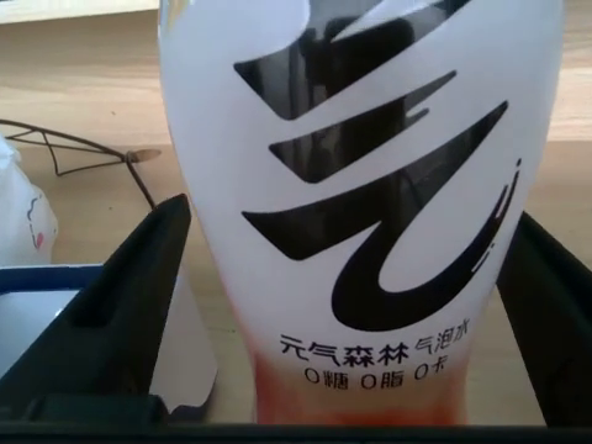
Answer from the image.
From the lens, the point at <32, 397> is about 6 cm away.
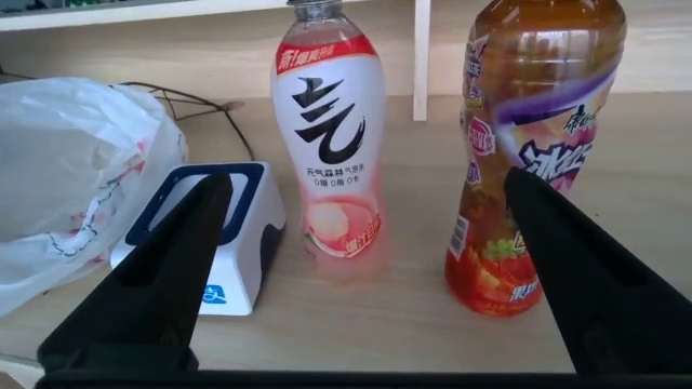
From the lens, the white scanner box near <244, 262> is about 23 cm away.
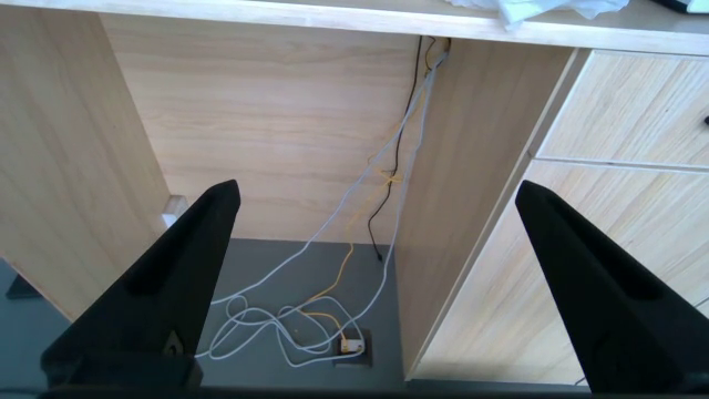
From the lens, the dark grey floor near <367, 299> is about 118 cm away.
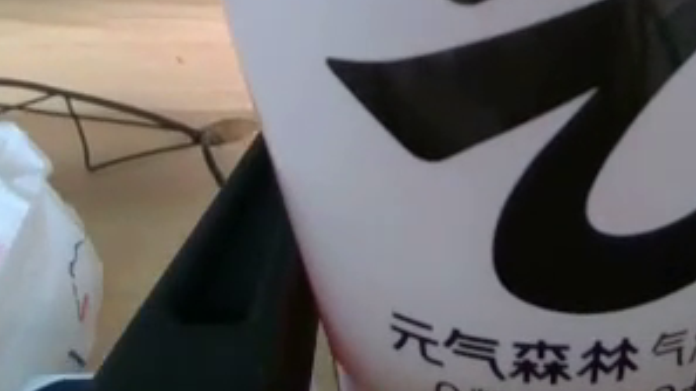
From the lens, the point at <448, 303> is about 8 cm away.
